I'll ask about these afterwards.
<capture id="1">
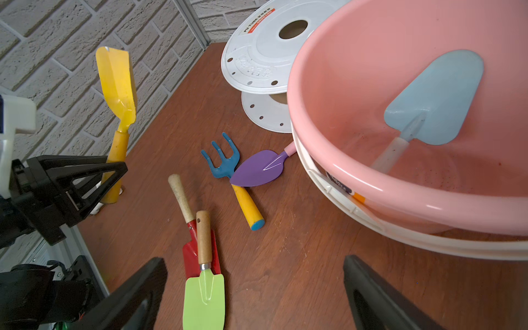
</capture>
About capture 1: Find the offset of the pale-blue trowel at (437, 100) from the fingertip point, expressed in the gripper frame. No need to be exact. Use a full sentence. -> The hand-frame displacement from the fingertips to the pale-blue trowel at (437, 100) is 0.20 m right, 0.05 m up and 0.15 m forward.
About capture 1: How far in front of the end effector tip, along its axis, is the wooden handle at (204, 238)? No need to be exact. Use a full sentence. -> Measured along the approach axis, the fingertips are short of the wooden handle at (204, 238) by 0.17 m.
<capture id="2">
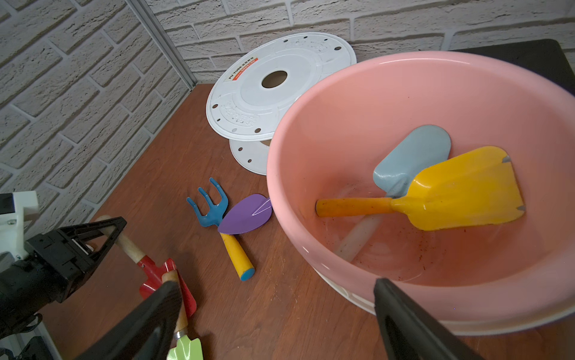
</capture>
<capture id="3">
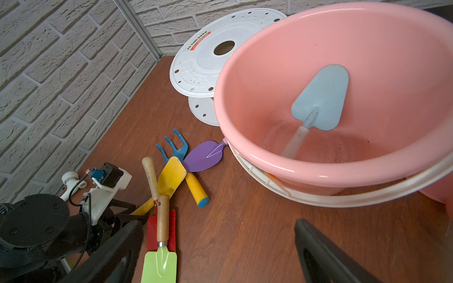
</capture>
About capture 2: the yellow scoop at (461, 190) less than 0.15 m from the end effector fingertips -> no
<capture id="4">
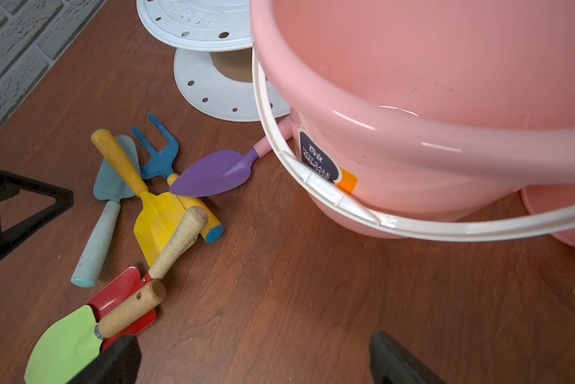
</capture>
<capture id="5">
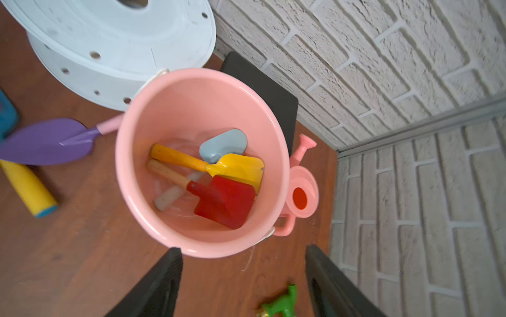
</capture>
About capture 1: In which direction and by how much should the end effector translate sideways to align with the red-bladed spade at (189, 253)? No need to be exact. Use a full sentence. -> The TCP must translate sideways to align with the red-bladed spade at (189, 253), by 0.12 m left.
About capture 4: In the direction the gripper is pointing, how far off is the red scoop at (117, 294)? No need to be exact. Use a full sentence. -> The approach depth from the fingertips to the red scoop at (117, 294) is about 0.14 m.
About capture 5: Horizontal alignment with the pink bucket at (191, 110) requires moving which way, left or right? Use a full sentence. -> For alignment with the pink bucket at (191, 110), the direction of travel is left.
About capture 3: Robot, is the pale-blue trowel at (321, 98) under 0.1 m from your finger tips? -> no
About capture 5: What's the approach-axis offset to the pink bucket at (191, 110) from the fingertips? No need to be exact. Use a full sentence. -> Moving straight along its axis, the tool tip reaches the level of the pink bucket at (191, 110) after 0.22 m.
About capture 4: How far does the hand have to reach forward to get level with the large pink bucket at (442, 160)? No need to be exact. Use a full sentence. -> Ignoring sideways offset, the large pink bucket at (442, 160) is ahead of the fingertips along the approach axis by 0.02 m.
